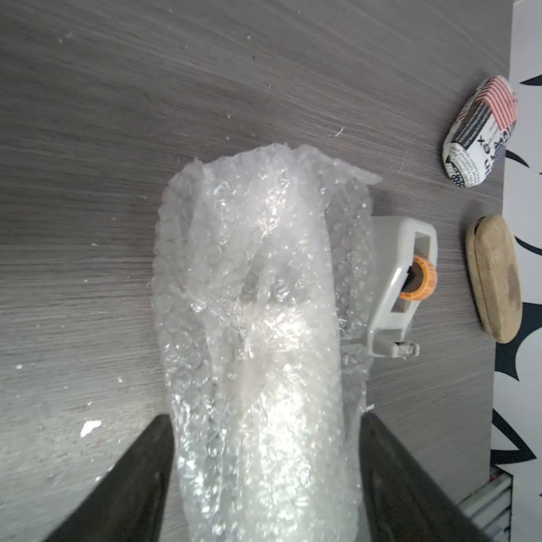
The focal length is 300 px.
Operator: My fingers vs the vase located at [269, 375]: how far apart, left to right? [mm] Leave out the unit. Count left as positive.
Robot: -7
Operator: if the hand moves 92 mm straight ahead, does it still fall short of the vase located at [269, 375]
Reply YES or NO.
Robot: NO
